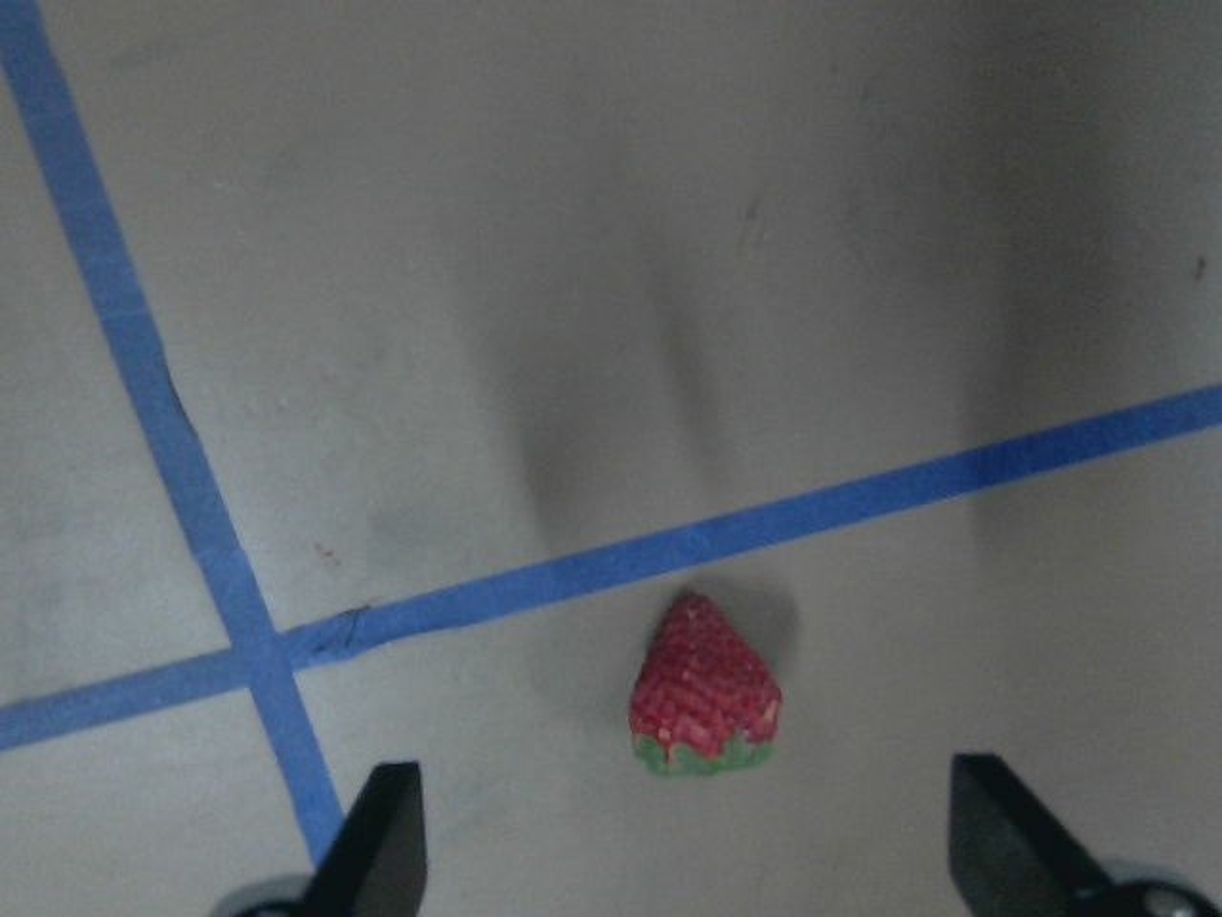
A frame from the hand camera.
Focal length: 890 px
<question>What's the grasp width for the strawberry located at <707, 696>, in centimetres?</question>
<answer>2.9</answer>
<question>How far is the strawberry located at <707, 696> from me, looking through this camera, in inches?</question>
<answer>7.0</answer>
